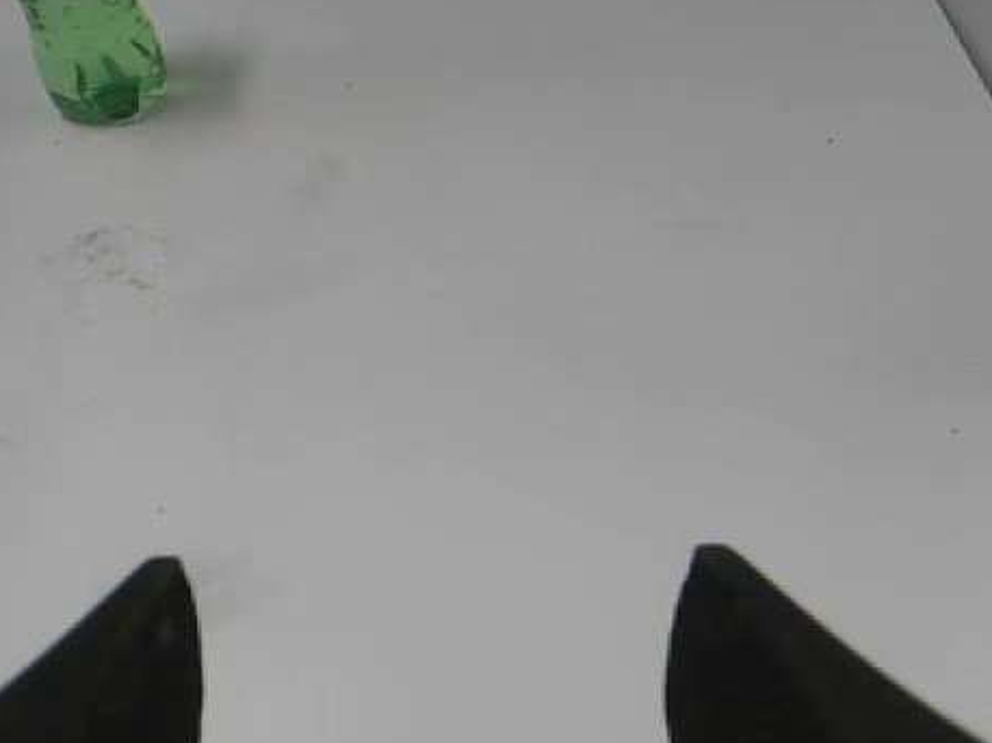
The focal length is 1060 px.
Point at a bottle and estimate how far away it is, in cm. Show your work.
Position in the image: (100, 59)
Endpoints: (32, 39), (139, 5)
Apparent size = sqrt((139 - 32)^2 + (39 - 5)^2) = 112 px
Physical size: about 5.2 cm
Depth = focal length * physical size / apparent size = 1060 * 5.2 / 112 = 49.2 cm
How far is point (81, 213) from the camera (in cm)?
49.3
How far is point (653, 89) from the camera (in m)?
0.537
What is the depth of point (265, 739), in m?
0.343
